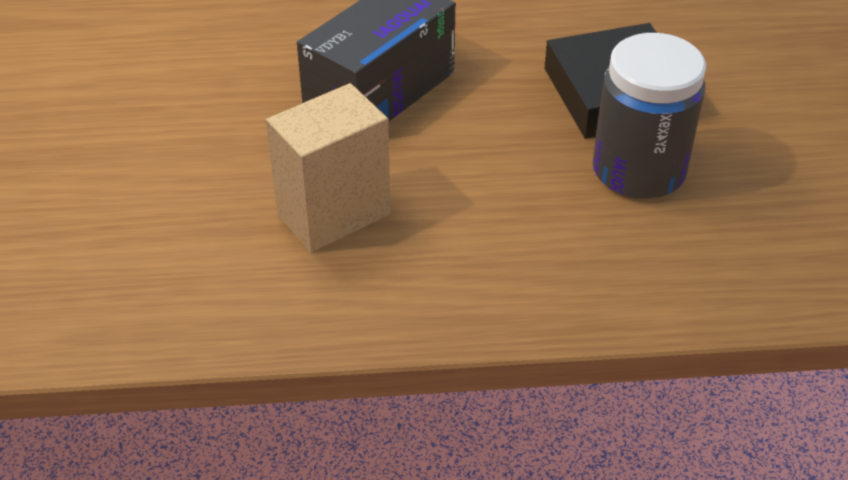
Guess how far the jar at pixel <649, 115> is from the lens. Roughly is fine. About 82 cm.
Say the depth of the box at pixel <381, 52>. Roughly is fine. About 89 cm.
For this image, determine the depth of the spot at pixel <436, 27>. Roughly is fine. About 93 cm.
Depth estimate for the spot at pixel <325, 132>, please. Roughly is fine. About 79 cm.
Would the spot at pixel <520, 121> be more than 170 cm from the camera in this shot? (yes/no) No.
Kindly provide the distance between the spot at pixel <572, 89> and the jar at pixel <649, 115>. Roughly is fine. About 13 cm.
